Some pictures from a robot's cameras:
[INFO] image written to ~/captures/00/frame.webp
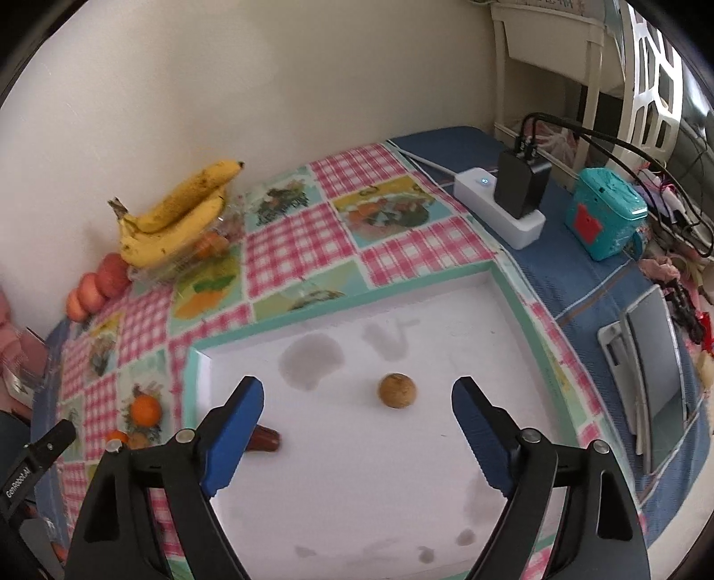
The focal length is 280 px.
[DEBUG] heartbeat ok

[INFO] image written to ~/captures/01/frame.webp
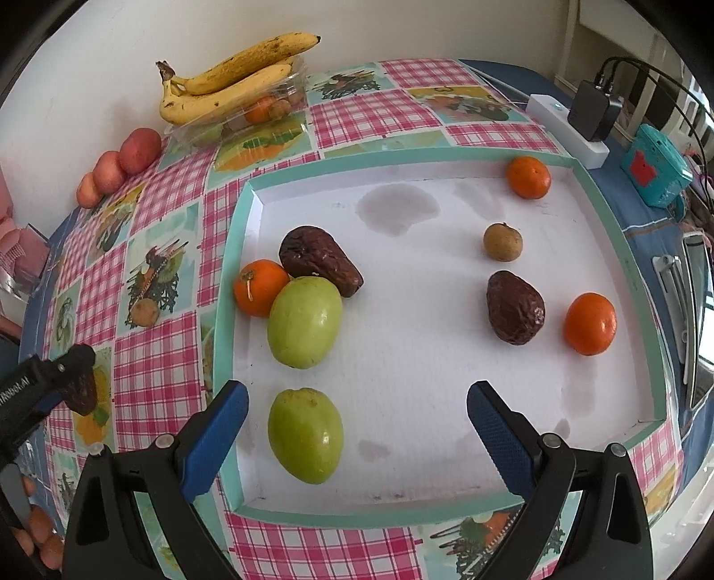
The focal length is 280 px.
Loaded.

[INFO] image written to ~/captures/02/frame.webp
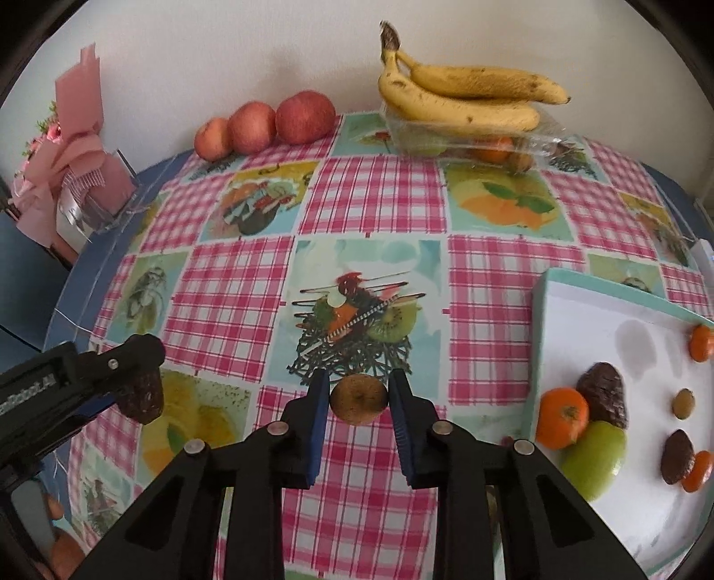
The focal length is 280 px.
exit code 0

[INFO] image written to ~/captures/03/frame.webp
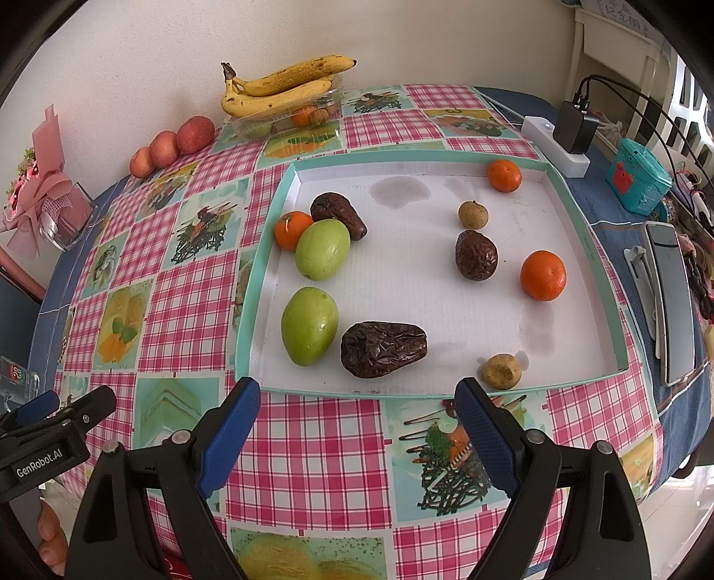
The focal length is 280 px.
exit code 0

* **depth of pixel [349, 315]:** 203 millimetres
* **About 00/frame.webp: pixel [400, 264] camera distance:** 254 millimetres
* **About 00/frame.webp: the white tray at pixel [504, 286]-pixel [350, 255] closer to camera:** The white tray at pixel [504, 286]
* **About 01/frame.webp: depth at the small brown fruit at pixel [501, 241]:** 147 millimetres
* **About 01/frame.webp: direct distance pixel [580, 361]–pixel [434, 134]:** 221 millimetres
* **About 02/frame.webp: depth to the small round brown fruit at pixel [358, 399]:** 114 millimetres
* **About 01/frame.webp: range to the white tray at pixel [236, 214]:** 175 millimetres
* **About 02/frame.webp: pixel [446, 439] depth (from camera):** 72 millimetres
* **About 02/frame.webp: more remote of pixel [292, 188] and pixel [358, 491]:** Pixel [292, 188]
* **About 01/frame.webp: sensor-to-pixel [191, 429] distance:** 70 millimetres
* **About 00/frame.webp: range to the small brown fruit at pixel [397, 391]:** 178 millimetres
